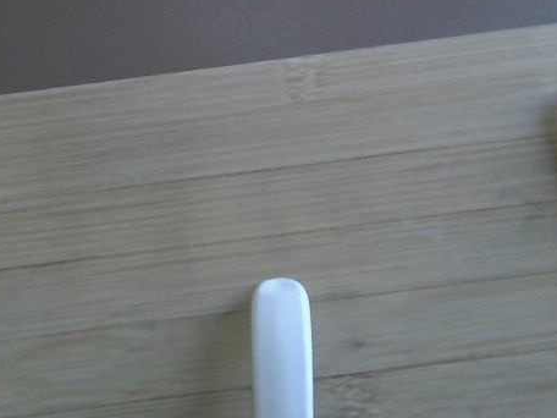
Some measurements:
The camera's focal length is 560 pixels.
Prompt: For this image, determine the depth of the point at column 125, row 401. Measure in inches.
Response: around 6.4in

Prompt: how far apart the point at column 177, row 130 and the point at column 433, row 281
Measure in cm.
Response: around 9.5cm

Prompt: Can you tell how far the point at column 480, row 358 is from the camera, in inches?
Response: around 6.7in

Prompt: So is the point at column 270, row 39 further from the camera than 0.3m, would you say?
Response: no

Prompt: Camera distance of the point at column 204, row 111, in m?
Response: around 0.189m

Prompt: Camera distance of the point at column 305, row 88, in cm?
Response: around 19.3cm

